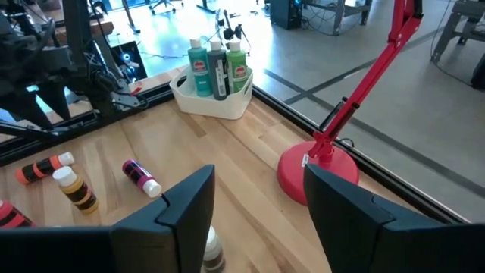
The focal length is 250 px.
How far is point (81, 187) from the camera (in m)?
0.419
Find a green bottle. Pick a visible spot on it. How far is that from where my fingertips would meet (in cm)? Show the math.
Where the fingertips would meet: pixel (265, 176), depth ≈ 10.9 cm
Green bottle: pixel (236, 54), depth ≈ 59.5 cm
Ahead = object depth − fingertip depth = 59.5 − 10.9 = 48.6 cm
Right of the fingertips ≈ -2.1 cm
Down from the fingertips ≈ -21.1 cm
Straight-line distance = √(ahead² + right² + down²) = √(48.6² + (-2.1)² + (-21.1)²) = 53.0 cm
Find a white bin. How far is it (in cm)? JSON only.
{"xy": [228, 109], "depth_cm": 60.5}
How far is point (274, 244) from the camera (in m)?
0.381
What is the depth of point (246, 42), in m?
2.989
